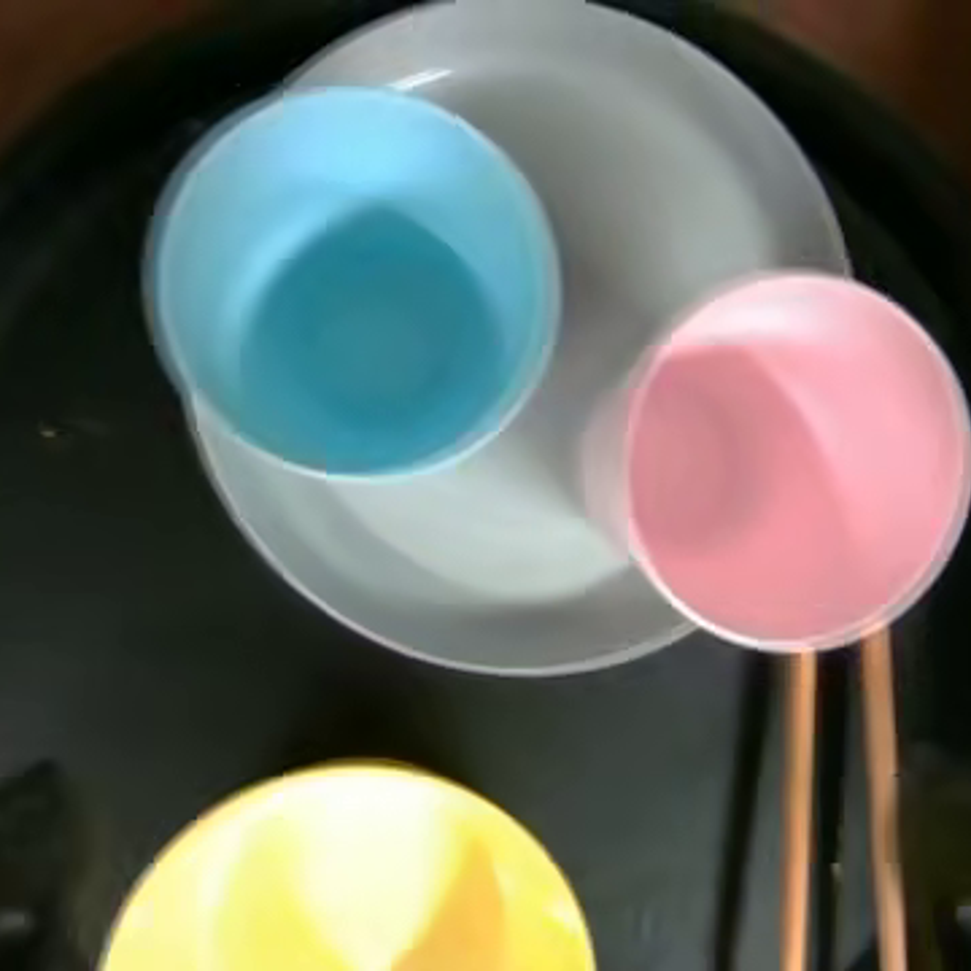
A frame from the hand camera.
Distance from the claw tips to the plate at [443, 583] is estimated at 6.3 in.
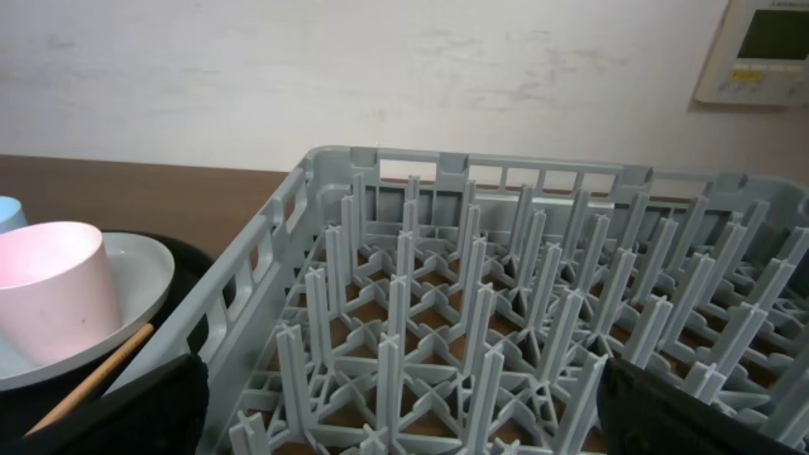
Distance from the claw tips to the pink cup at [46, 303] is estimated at 11.4 in.
